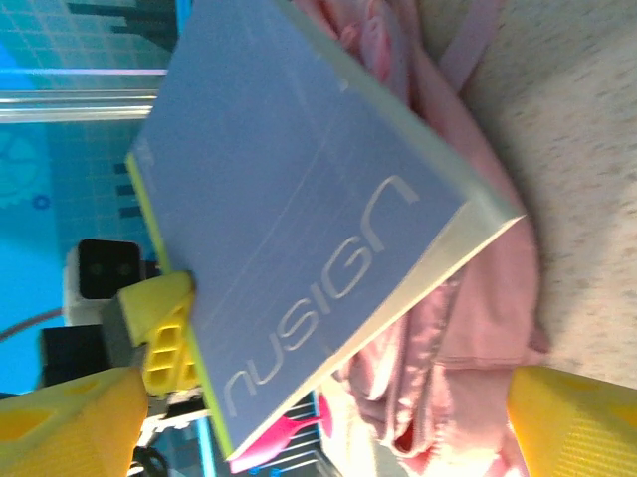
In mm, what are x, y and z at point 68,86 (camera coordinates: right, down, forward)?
(-449, -278, 688)

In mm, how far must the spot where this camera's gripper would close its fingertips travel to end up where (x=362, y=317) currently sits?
27

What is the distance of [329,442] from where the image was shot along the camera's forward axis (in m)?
0.667

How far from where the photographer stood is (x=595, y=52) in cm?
17.2

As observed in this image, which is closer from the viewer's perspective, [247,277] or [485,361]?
[247,277]

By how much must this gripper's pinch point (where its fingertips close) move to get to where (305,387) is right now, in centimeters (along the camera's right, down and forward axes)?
(-0.7, 1.5, 4.1)

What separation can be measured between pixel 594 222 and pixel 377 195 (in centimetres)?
13.4

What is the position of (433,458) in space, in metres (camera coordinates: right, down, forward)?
(0.070, 0.133, 0.238)

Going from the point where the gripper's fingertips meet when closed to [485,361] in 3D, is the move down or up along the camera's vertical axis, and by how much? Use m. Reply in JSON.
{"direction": "down", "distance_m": 0.032}

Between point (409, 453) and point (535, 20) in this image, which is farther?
point (409, 453)

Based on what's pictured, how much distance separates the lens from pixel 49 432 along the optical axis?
0.063 meters

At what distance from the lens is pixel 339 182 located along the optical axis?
0.405ft

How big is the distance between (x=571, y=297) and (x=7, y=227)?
2.735 ft

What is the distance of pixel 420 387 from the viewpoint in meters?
0.235

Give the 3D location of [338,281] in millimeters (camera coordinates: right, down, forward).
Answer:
(6, 12, 122)

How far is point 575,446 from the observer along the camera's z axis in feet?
0.229

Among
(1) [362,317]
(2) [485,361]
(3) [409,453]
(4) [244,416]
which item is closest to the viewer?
(1) [362,317]

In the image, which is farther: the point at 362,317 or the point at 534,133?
the point at 534,133

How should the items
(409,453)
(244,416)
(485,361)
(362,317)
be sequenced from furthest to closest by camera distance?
(409,453), (485,361), (244,416), (362,317)

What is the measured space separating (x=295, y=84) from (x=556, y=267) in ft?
0.542

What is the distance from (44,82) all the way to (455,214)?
809 mm

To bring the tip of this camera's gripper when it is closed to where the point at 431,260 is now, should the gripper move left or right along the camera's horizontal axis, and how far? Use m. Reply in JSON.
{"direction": "right", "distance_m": 0.028}

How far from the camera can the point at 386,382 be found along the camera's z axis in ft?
0.934

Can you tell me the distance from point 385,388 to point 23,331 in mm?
665

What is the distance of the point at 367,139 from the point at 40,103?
2.608 feet

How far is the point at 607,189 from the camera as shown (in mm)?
175

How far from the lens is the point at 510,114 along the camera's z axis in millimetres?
220
